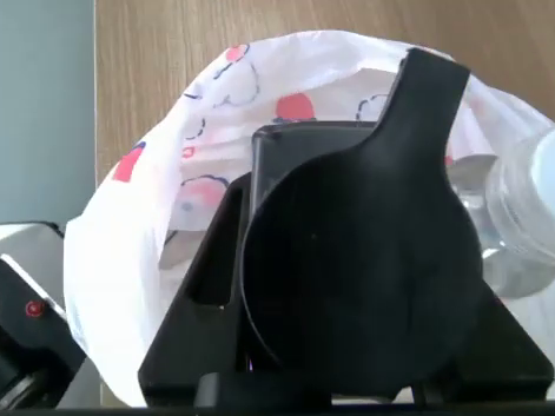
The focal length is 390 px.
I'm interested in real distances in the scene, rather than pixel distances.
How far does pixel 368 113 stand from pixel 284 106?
0.054 metres

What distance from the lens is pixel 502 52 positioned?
13.11 inches

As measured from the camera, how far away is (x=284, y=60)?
0.244 metres

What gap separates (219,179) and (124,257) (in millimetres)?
99

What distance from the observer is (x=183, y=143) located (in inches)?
9.41

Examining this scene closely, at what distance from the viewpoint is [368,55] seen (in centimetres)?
22.4

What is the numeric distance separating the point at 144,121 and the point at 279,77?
0.128 m

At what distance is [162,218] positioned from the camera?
0.216m

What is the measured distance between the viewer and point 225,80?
0.240m

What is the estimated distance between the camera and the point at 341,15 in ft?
1.076

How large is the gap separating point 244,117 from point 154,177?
0.241 ft

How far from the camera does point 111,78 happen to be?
0.322 meters

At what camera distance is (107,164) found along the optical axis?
0.308m

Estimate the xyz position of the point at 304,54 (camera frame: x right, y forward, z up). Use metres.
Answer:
(0.017, 0.240, 0.096)

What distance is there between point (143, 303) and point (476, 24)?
356mm

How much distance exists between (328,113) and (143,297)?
0.156 meters

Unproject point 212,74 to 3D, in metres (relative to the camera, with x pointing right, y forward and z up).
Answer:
(-0.038, 0.230, 0.080)

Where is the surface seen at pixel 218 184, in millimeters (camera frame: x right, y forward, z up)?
(-42, 278, 17)
